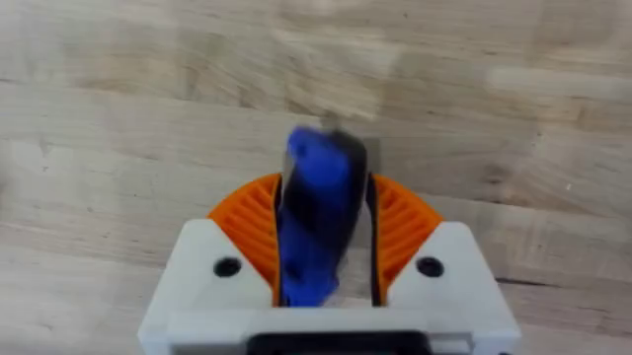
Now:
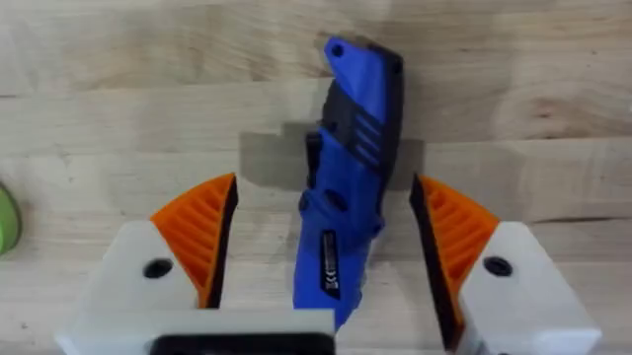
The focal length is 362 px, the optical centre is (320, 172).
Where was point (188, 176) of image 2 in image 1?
[161, 183]
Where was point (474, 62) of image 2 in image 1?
[438, 124]
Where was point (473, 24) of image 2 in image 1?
[441, 92]
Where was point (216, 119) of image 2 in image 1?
[199, 135]
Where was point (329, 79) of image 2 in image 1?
[309, 117]
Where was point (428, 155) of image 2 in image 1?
hidden
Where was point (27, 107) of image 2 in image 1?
[18, 93]
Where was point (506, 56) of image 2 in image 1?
[466, 124]
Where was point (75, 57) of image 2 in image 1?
[77, 56]
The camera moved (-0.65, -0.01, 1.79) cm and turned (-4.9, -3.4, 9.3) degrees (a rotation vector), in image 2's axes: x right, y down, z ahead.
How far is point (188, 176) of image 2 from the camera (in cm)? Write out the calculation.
Match in image 1: (161, 183)
Lens distortion: small
Corrected for the turn = (161, 183) rotated by (4.9, 3.4, -9.3) degrees = (187, 175)
Shift in x = 187 - 188 = -1 px, too small to triangulate
Depth by eye ≈ 26.5 cm
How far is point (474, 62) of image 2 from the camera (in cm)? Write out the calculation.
Match in image 1: (438, 124)
Lens distortion: small
Corrected for the turn = (438, 124) rotated by (4.9, 3.4, -9.3) degrees = (452, 70)
Shift in x = 452 - 474 = -22 px
Pixels from centre = 452 - 320 = 132 px
Depth = (focal length × move right - pixels from centre × move ahead) / shift = (362 × (-0.65) - 132 × 1.79) / (-22) = (-235.3 - 236.28) / (-22) = -471.58 / (-22) = 21.4 cm
